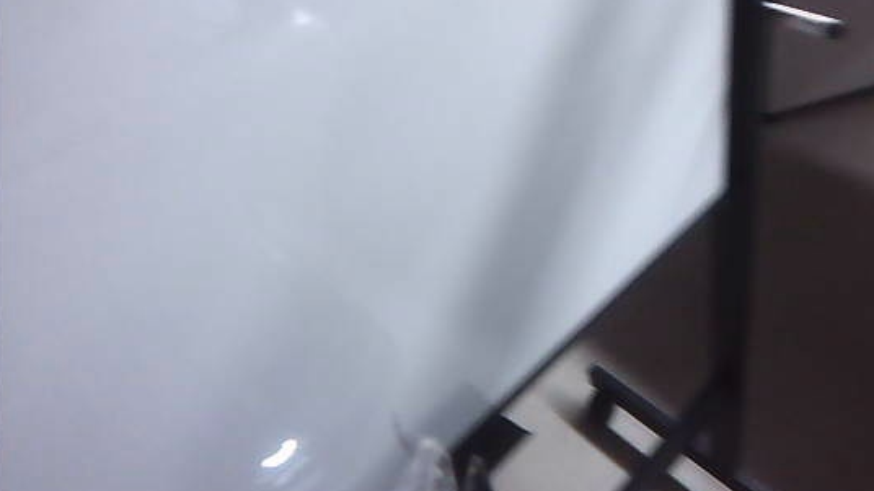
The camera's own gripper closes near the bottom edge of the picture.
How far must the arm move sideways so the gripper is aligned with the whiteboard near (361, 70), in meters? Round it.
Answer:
Left by 0.08 m.
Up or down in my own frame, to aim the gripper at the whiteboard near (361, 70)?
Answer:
Down.
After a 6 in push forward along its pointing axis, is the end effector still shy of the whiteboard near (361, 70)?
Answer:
Yes.
